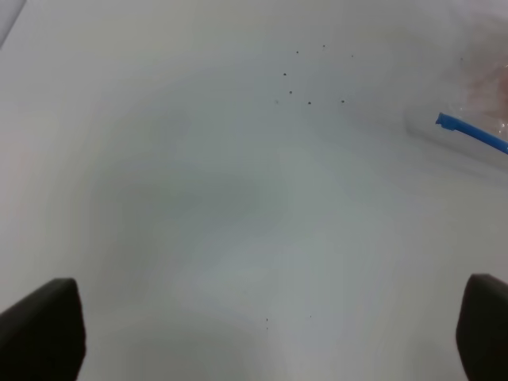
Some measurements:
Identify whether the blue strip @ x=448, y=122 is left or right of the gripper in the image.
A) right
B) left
A
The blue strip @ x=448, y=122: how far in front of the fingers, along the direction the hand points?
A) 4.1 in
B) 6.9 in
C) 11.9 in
C
